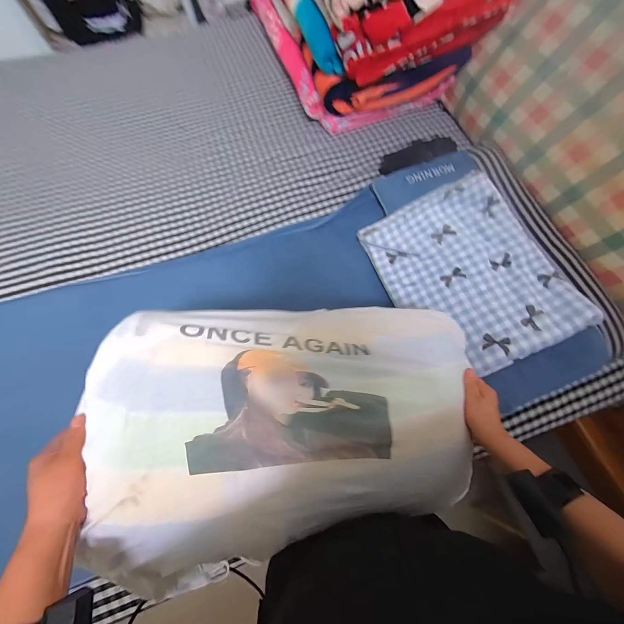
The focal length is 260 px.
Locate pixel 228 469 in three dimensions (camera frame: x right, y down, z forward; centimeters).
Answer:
(-10.4, 19.6, 33.0)

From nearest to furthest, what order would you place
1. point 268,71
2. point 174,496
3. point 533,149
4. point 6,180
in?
point 174,496 → point 533,149 → point 6,180 → point 268,71

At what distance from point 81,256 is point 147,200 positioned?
0.25 m

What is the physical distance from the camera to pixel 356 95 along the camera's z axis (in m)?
0.80

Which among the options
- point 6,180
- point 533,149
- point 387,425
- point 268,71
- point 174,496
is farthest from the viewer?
point 268,71

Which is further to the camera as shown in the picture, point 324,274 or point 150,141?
point 150,141

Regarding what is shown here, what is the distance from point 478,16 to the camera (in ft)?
2.26

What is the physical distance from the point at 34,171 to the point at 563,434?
1821 mm

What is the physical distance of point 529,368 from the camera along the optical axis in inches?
22.34

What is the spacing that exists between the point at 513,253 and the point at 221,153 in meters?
0.92

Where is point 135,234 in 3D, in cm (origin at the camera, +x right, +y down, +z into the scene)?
(-52.2, -23.1, 78.3)

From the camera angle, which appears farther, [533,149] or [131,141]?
[131,141]

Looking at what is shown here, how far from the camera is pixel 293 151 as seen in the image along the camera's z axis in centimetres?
89.0

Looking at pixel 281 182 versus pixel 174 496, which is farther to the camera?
pixel 281 182

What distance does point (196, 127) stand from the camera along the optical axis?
942mm

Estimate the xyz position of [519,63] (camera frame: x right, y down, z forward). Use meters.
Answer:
(0.562, -0.671, 0.716)

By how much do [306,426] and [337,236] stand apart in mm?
574

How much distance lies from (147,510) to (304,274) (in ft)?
2.00

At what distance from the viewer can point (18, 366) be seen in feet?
2.17

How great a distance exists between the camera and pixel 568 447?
2.529ft

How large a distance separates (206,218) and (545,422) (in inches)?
41.17

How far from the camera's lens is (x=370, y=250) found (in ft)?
2.46

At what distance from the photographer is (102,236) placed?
776 mm
